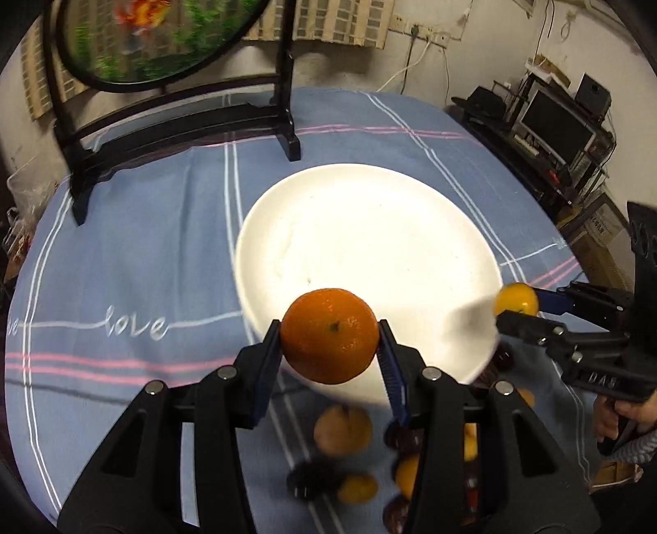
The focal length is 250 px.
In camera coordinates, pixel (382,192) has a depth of 28.7 centimetres.
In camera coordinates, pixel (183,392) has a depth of 6.7 centimetres.
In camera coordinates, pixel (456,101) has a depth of 93.8 centimetres.
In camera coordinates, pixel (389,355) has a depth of 8.9 centimetres.
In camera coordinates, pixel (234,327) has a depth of 19.2 centimetres.
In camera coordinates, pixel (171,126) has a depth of 27.4 centimetres.
